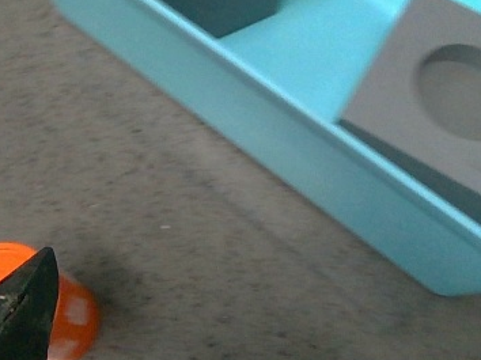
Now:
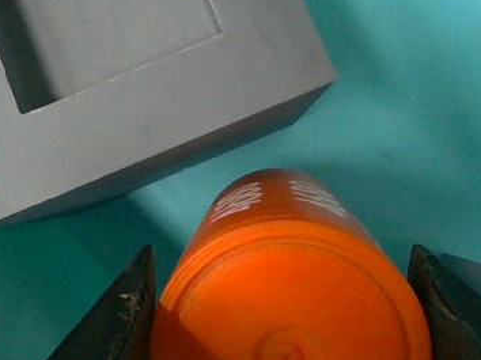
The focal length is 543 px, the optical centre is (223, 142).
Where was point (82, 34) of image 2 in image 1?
out of view
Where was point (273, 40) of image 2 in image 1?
out of view
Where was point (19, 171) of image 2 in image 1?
out of view
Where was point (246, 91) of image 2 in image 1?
out of view
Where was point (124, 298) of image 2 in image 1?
on the gripper
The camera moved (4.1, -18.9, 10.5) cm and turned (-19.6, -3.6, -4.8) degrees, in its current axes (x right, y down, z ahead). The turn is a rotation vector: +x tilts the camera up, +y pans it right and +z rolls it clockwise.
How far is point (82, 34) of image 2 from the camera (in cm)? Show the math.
In image 1: out of view, so can't triangulate
Depth ≈ 13.7 cm
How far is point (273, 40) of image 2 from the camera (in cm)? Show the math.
In image 1: out of view, so can't triangulate
Depth ≈ 12.3 cm
